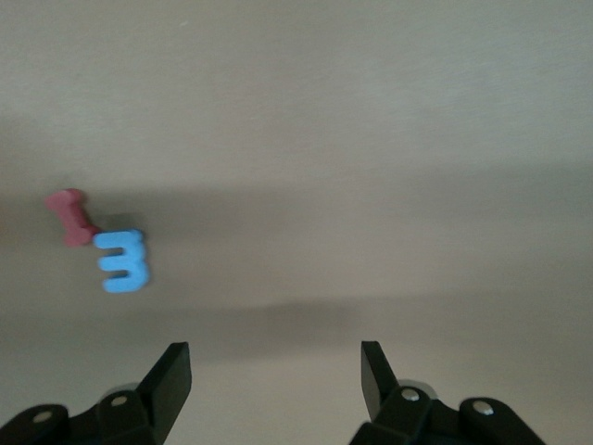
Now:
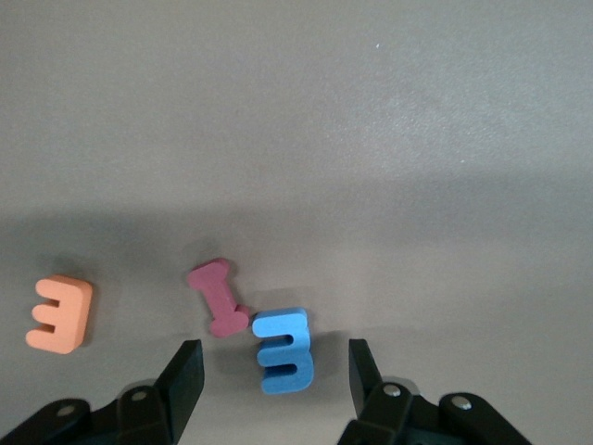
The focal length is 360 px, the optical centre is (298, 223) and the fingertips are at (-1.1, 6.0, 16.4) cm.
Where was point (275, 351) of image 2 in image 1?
[111, 259]
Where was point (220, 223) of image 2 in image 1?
[74, 163]
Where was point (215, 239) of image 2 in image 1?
[70, 174]
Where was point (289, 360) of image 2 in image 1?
[123, 267]
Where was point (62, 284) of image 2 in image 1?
out of view
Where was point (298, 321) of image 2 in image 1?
[129, 237]
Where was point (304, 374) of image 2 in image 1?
[135, 278]
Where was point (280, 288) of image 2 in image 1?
[120, 213]
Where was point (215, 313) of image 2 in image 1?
[65, 228]
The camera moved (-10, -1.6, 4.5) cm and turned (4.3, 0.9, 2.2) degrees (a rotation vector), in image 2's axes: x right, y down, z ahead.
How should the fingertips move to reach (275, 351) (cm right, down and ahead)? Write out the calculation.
Match in image 1: (111, 259)
Lens distortion: small
Corrected for the turn = (111, 259) rotated by (-4.3, -0.9, -2.2) degrees = (104, 294)
Disparity in x = 104 - 275 = -171 px
Pixels from centre = 104 - 298 = -194 px
Depth = (focal length * move right - pixels from centre * move ahead) / disparity = (360 * (-10) - (-194) * 4.5) / (-171) = (-3600 - (-873)) / (-171) = -2727 / (-171) = 15.9 cm
Right of the camera = (x - centre x) * depth / focal length = (275 - 298) * 15.9 / 360 = -1.0 cm
Down from the camera = (y - centre y) * depth / focal length = (351 - 223) * 15.9 / 360 = 5.7 cm
Offset = (right, down, depth) - fingertips = (-1.0, 5.7, 15.9) - (-1.1, 6.0, 16.4) = (0.1, -0.3, -0.5) cm
Between the fingers? yes
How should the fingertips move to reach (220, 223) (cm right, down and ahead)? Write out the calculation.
Match in image 1: (74, 163)
Lens distortion: small
Corrected for the turn = (74, 163) rotated by (-4.3, -0.9, -2.2) degrees = (66, 199)
Disparity in x = 66 - 220 = -154 px
Pixels from centre = 66 - 298 = -232 px
Depth = (focal length * move right - pixels from centre * move ahead) / disparity = (360 * (-10) - (-232) * 4.5) / (-154) = (-3600 - (-1044)) / (-154) = -2556 / (-154) = 16.6 cm
Right of the camera = (x - centre x) * depth / focal length = (220 - 298) * 16.6 / 360 = -3.6 cm
Down from the camera = (y - centre y) * depth / focal length = (223 - 223) * 16.6 / 360 = 0.0 cm
Offset = (right, down, depth) - fingertips = (-3.6, 0.0, 16.6) - (-1.1, 6.0, 16.4) = (-2.5, -6.0, 0.2) cm
Between the fingers? no
